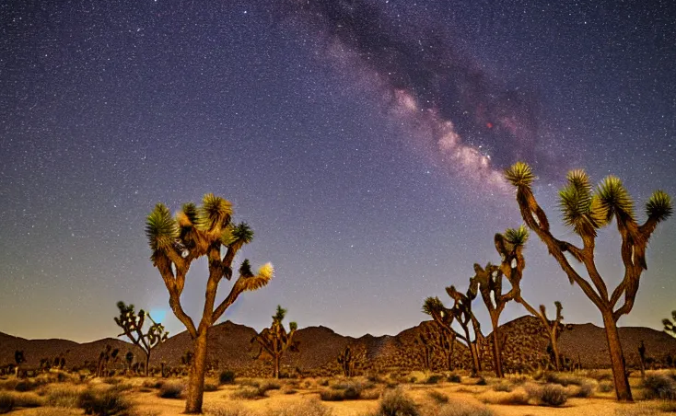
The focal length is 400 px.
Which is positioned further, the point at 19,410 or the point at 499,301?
the point at 499,301

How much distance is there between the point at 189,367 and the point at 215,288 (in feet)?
123

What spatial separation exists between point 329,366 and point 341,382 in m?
35.3

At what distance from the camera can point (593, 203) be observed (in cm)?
1340

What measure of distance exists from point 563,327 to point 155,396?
3035 cm

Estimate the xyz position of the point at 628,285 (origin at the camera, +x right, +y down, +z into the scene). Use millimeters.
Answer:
(9534, 2559, 12744)

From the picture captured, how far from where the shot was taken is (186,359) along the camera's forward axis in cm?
4448

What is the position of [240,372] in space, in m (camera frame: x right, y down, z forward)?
(-12.05, 20.52, 50.66)

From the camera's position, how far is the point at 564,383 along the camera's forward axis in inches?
727

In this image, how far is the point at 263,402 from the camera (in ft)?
54.2

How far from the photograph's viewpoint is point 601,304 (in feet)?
43.0

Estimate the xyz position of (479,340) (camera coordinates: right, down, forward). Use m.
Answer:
(10.18, 9.50, 28.41)

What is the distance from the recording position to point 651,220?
1315cm

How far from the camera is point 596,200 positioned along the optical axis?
1344cm

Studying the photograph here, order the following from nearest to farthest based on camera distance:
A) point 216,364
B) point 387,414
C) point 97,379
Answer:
1. point 387,414
2. point 97,379
3. point 216,364

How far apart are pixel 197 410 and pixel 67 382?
18493 mm

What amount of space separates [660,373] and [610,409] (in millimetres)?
20312

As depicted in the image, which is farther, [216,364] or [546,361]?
[216,364]

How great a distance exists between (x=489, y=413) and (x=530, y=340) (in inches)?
2184

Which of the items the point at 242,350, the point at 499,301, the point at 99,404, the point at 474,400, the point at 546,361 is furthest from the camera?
the point at 242,350

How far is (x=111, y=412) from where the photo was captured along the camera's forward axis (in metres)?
11.0

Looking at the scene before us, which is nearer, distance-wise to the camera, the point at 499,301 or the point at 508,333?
the point at 499,301

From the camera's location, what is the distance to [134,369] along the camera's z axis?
42344mm
